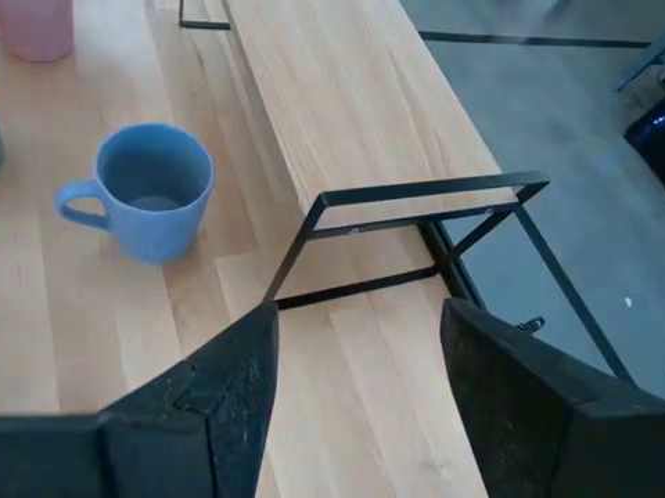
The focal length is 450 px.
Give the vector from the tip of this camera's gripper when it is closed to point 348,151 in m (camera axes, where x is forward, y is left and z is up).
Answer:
(0.239, -0.005, 0.094)

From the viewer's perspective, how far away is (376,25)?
0.449m

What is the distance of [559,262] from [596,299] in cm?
21.0

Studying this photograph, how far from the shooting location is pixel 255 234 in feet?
1.491

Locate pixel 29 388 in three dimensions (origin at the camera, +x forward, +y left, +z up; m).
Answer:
(0.324, 0.225, -0.104)

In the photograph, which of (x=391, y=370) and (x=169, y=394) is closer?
(x=169, y=394)

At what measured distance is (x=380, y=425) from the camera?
1.327 ft

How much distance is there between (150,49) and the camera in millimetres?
528

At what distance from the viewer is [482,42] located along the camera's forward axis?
271.1 cm

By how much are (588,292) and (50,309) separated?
2.042 m

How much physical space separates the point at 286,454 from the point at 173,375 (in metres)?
0.332

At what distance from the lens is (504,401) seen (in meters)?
0.078

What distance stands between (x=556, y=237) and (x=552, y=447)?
86.09 inches

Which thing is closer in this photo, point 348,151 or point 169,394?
point 169,394

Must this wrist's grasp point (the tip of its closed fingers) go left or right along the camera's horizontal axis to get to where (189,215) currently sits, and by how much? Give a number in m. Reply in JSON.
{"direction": "left", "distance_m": 0.117}

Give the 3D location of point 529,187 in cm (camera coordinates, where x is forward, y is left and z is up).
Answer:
(36.8, -15.8, 5.0)

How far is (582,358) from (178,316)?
1.760 meters

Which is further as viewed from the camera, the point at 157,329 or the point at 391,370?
the point at 391,370

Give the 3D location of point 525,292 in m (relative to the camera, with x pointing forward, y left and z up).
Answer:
(1.802, -0.760, -0.172)

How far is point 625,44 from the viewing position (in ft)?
11.127

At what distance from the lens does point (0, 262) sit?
358mm

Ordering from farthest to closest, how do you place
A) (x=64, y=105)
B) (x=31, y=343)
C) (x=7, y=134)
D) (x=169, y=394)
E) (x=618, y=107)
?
(x=618, y=107), (x=64, y=105), (x=7, y=134), (x=31, y=343), (x=169, y=394)

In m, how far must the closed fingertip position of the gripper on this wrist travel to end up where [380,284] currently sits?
0.371

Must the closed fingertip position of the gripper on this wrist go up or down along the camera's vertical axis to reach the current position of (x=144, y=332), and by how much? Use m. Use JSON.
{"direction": "down", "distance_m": 0.052}

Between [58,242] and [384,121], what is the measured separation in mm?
300

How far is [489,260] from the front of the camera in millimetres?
1823

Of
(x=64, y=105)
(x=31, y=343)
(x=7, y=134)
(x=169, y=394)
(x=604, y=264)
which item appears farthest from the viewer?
(x=604, y=264)
